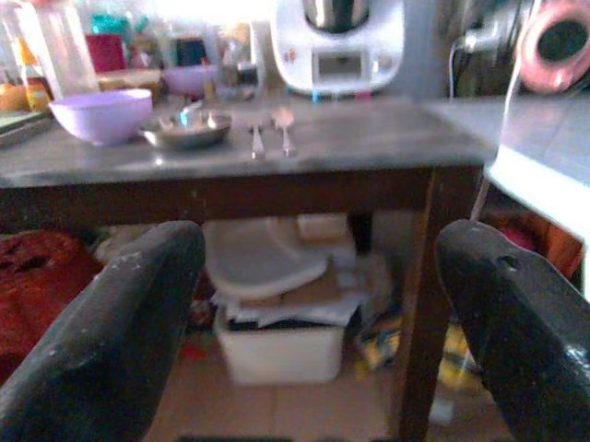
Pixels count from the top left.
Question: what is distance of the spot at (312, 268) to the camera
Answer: The scene depth at the spot at (312, 268) is 88.5 cm.

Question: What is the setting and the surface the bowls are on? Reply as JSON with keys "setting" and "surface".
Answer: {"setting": "kitchen-like area", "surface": "grey countertop"}

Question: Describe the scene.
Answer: A cluttered kitchen-like area has a dark-framed counter holding a pale purple bowl, a metal dish, spoon-like utensils and a white appliance. Underneath are a white bin with things piled on it, a red item on the left and other clutter. Two dark gripper fingers show at the lower left and right.

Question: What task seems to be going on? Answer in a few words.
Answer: Unclear; the gripper appears empty, facing a counter

